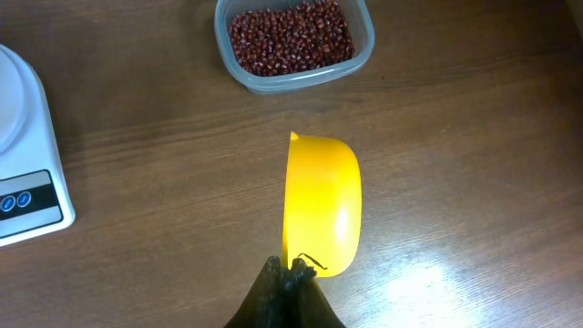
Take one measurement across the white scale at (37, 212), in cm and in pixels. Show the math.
Actual span ≈ 16.8 cm
Edges: (37, 76), (37, 235)
Apparent span = 235 − 76 = 159 px
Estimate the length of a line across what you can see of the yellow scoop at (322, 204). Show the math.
Actual span ≈ 2.6 cm
Edges: (285, 203), (361, 207)
Apparent span = √((361 − 285)² + (207 − 203)²) = 76 px
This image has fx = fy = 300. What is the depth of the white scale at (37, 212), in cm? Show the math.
Depth = focal length × actual span / apparent span = 300 × 16.8 / 159 = 31.7 cm
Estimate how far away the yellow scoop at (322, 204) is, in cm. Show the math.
Depth = focal length × actual span / apparent span = 300 × 2.6 / 76 = 10.3 cm
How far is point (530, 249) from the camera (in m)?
0.379
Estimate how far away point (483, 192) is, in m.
0.382
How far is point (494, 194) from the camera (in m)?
0.384
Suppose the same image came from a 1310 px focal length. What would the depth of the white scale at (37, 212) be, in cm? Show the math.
Depth = focal length × actual span / apparent span = 1310 × 16.8 / 159 = 138.4 cm
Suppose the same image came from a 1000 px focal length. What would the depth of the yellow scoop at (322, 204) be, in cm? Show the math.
Depth = focal length × actual span / apparent span = 1000 × 2.6 / 76 = 34.2 cm
